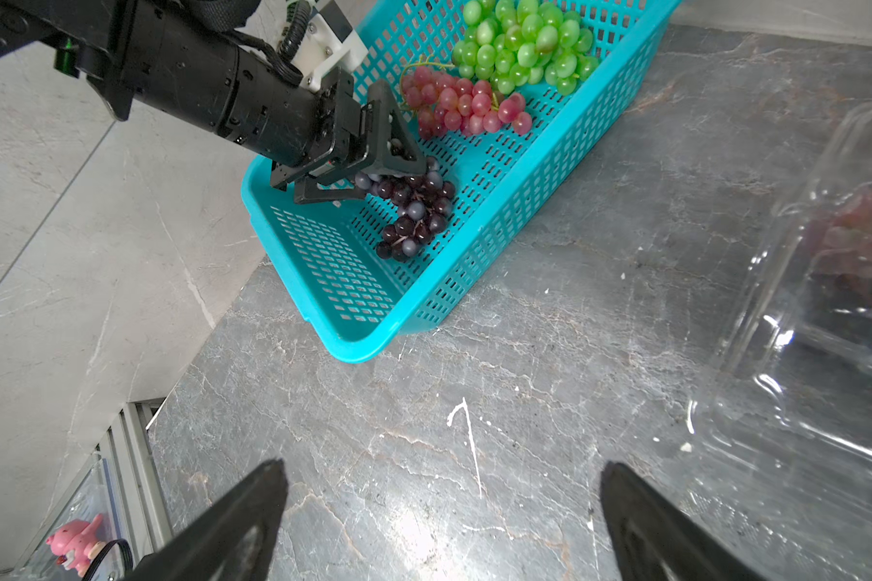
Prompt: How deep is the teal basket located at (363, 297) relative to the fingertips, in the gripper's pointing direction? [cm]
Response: 19.1 cm

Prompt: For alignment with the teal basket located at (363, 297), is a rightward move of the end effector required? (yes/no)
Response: no

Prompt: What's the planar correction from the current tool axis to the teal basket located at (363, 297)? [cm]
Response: 7.6 cm left, then 4.5 cm down

